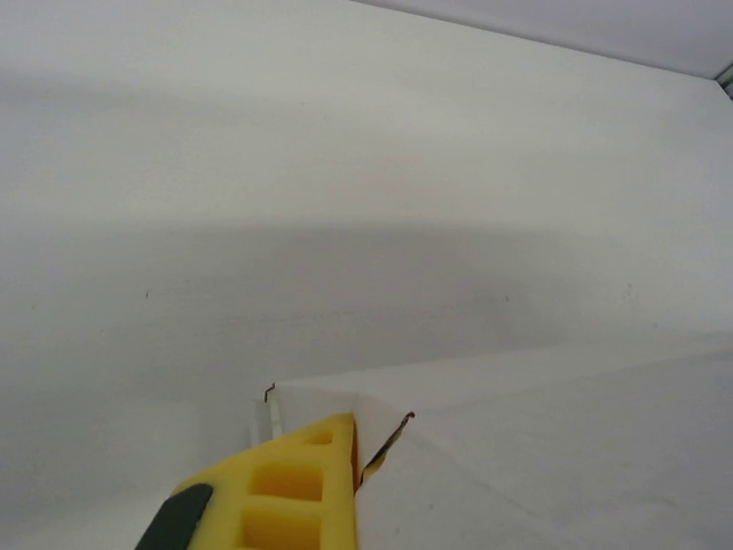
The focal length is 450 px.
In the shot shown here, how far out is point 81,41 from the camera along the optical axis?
251 millimetres

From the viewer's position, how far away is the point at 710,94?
0.53 meters

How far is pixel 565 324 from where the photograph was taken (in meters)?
0.27

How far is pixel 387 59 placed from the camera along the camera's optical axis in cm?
34.2

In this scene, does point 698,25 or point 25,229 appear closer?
point 25,229

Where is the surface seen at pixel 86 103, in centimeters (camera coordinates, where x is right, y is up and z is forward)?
(-14.5, 8.9, 23.2)

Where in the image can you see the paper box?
(550, 447)

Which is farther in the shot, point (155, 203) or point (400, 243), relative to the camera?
point (400, 243)

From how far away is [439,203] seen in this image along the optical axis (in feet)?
0.94

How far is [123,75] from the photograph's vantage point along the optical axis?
0.819 feet

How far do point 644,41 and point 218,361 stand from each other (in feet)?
1.90

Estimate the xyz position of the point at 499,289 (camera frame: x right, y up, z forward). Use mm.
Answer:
(82, -9, 269)

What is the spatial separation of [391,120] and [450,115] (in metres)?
0.05

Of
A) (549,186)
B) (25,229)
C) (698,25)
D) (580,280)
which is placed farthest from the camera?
(698,25)

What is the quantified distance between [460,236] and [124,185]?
18.9cm

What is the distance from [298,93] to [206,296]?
0.16 meters

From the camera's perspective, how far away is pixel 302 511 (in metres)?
0.06

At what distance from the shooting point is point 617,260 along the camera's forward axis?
32.1 centimetres
